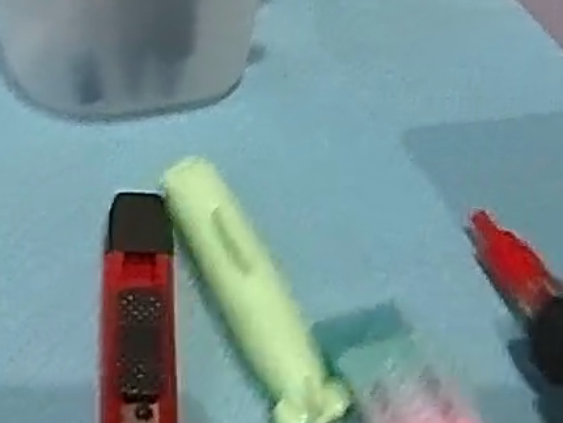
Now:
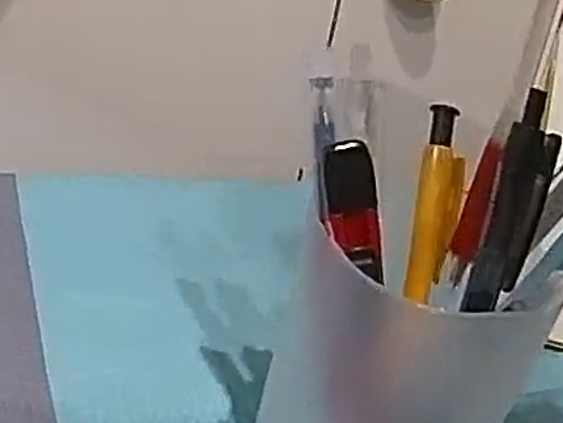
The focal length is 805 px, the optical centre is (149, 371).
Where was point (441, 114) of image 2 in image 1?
out of view
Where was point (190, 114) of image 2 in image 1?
out of view
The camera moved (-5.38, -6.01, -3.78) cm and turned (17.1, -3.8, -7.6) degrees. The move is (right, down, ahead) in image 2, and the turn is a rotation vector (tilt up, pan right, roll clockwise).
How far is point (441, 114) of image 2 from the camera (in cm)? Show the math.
In image 1: out of view, so can't triangulate
Depth ≈ 22.2 cm
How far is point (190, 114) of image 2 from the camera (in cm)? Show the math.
In image 1: out of view, so can't triangulate
Depth ≈ 61.7 cm
